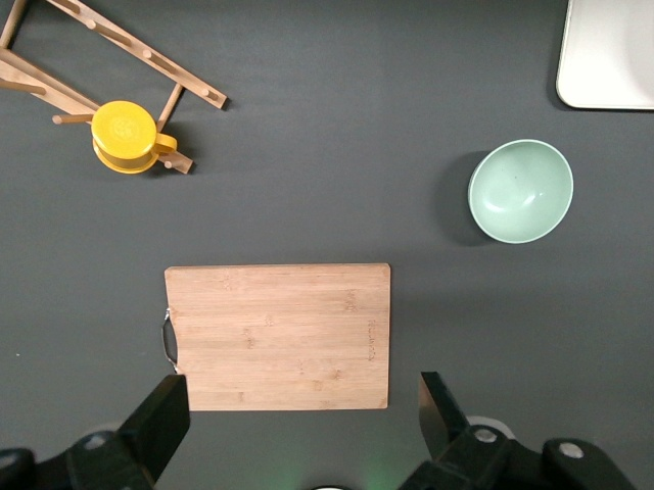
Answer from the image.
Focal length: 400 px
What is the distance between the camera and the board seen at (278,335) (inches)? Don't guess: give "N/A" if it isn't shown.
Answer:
about 23.7 in
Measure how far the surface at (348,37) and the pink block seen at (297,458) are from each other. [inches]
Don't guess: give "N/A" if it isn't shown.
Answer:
N/A
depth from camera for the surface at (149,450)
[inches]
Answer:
about 4.7 in
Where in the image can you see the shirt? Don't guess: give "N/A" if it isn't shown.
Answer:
N/A
